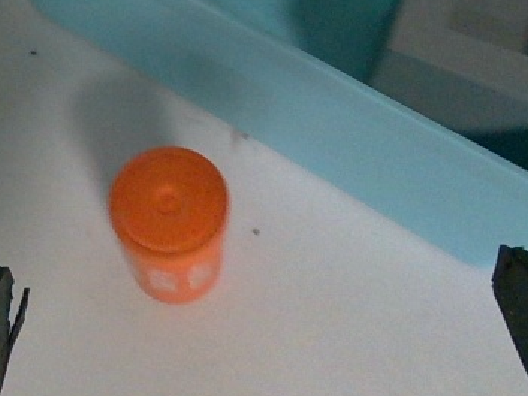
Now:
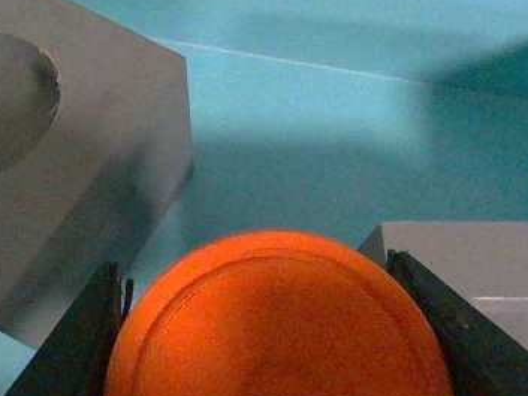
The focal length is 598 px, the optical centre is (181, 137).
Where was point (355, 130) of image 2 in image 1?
out of view
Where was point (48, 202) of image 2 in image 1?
out of view
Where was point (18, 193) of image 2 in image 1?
out of view
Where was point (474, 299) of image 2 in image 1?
out of view
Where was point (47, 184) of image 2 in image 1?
out of view
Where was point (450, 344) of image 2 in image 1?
on the gripper
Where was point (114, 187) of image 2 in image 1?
out of view
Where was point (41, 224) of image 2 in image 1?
out of view
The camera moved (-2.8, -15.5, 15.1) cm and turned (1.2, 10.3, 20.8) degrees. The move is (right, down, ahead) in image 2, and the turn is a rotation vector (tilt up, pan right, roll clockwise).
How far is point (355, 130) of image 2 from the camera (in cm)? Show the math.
Same point in image 1: out of view, so can't triangulate
Estimated depth ≈ 26.0 cm
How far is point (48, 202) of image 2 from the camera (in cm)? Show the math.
Same point in image 1: out of view, so can't triangulate
Estimated depth ≈ 15.8 cm
